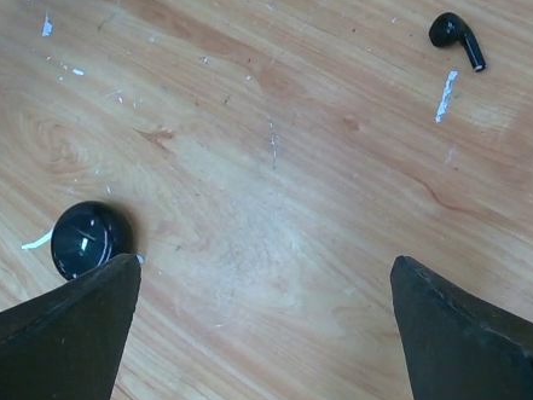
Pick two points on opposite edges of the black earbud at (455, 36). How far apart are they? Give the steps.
Actual size ≈ 2.7 cm
Edge pixels: (433, 23), (481, 52)
Size in the image = √((481 - 433)² + (52 - 23)²) = 56 px
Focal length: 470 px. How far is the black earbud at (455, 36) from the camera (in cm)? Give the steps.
Distance from the camera = focal length · actual size / size in the image = 470 · 2.7 / 56 = 22.7 cm
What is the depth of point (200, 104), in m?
0.27
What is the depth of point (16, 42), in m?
0.31
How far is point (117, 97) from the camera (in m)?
0.28
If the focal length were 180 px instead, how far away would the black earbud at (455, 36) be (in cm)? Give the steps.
Distance from the camera = focal length · actual size / size in the image = 180 · 2.7 / 56 = 8.7 cm
